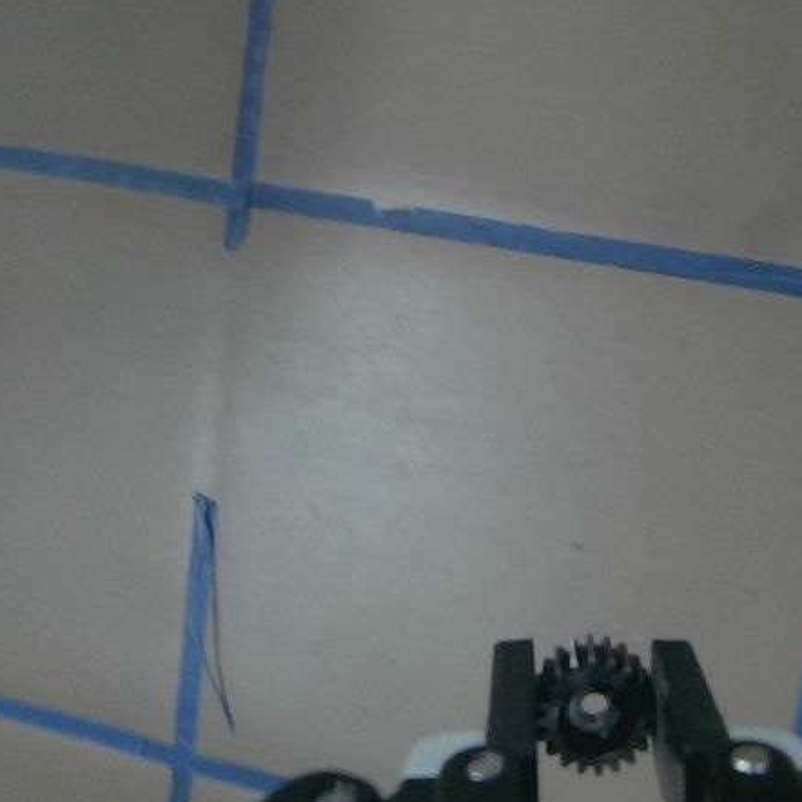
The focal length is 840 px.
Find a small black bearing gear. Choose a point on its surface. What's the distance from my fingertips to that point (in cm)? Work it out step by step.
Where the fingertips would meet: at (591, 694), depth ~ 16.0 cm
Small black bearing gear: at (596, 699), depth ~ 15.0 cm
Forward = object depth - fingertip depth = 15.0 - 16.0 = -1.0 cm
Right of the fingertips ~ 0.0 cm
Down from the fingertips ~ -0.3 cm
Straight-line distance = sqrt(forward**2 + right**2 + down**2) = sqrt((-1.0)**2 + 0.0**2 + (-0.3)**2) = 1.0 cm
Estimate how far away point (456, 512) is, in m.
0.328
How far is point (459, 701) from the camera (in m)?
0.337
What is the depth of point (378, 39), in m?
0.312
